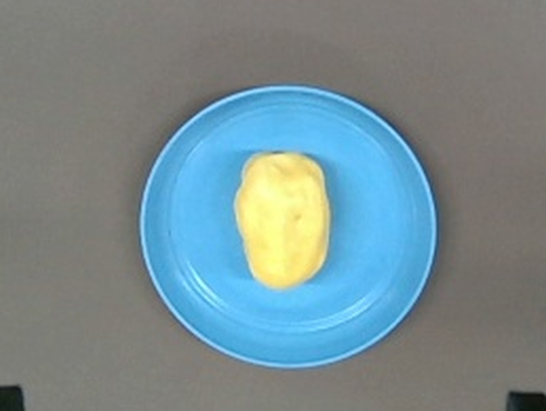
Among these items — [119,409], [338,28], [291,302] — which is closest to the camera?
[338,28]

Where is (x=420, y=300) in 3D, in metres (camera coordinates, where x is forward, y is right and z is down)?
(0.586, 0.106, 0.066)

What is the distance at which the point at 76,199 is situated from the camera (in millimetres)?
586

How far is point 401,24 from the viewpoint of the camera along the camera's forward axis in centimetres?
52.6

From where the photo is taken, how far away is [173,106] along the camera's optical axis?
558 mm

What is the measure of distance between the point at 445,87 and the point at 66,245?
0.29 meters

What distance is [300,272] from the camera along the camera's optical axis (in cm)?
53.8

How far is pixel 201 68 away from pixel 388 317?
8.58 inches

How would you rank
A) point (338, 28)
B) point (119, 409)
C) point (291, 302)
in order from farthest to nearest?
point (119, 409), point (291, 302), point (338, 28)

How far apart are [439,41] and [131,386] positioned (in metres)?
0.34

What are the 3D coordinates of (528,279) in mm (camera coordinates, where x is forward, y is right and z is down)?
(573, 180, 51)

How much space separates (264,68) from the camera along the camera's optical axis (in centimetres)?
54.4

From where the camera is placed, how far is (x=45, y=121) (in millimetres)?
570

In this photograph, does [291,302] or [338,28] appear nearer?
[338,28]

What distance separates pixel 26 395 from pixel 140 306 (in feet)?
0.38

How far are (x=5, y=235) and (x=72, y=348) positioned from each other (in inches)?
3.83

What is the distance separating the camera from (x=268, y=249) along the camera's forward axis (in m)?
0.53

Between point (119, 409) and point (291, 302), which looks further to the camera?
point (119, 409)

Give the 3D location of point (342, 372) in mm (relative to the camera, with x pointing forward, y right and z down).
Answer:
(609, 52, 120)

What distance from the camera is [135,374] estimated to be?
24.59 inches

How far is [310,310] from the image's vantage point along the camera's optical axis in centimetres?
59.3

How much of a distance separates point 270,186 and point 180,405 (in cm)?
20.4
